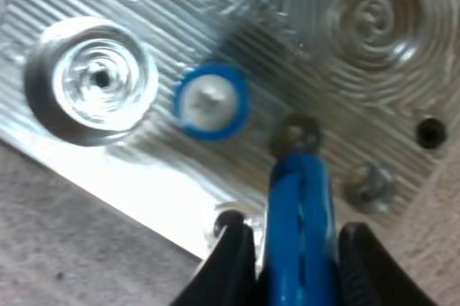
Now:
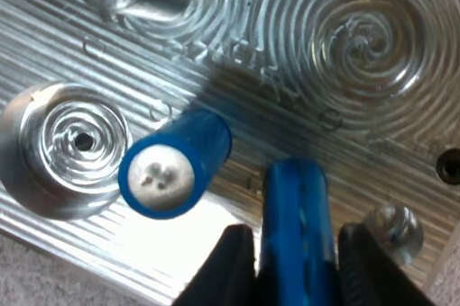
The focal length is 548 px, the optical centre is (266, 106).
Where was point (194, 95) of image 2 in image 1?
[216, 45]
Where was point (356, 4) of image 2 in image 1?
out of view
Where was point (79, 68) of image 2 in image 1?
[117, 7]
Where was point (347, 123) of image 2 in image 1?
[346, 87]
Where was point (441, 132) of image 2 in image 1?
[423, 104]
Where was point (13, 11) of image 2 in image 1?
out of view
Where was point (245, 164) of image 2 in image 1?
[255, 112]
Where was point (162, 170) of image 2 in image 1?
[211, 96]
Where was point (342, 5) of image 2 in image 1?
out of view
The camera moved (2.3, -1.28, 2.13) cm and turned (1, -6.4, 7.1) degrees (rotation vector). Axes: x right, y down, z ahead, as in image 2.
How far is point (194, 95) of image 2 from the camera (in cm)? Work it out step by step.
In image 1: (216, 45)
Lens distortion: small
Corrected for the turn = (216, 45) rotated by (-1, 6.4, -7.1) degrees = (271, 58)
Shift in x = 271 - 194 = 77 px
Pixels from centre = 271 - 266 = 5 px
Depth = (focal length * move right - pixels from centre * move ahead) / shift = (548 * 2.3 - 5 * 2.13) / 77 = (1260.4 - 10.65) / 77 = 1249.75 / 77 = 16.2 cm
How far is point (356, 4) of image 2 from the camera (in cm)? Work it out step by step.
In image 1: out of view, so can't triangulate
Depth by eye ~ 15.4 cm
